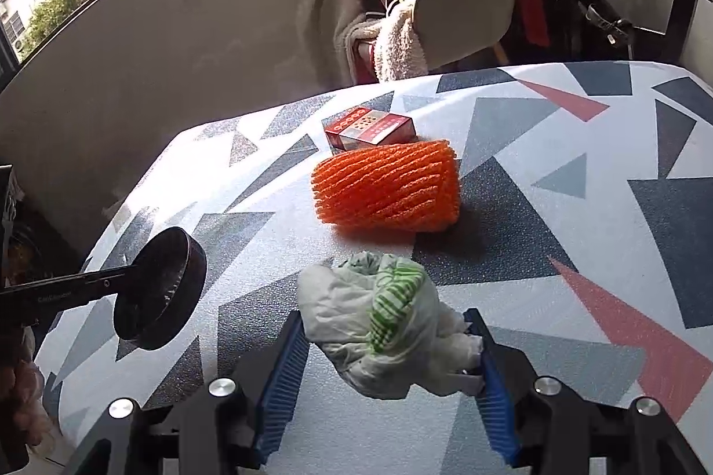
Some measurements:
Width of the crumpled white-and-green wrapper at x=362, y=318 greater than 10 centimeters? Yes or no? No
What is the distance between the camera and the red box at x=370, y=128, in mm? Close to 368 millimeters.
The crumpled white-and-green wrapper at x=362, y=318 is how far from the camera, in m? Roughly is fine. About 0.10 meters.
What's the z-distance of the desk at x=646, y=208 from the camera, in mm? That's 225 millimeters.
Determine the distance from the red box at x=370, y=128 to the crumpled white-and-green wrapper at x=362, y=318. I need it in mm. It's about 297 millimeters.
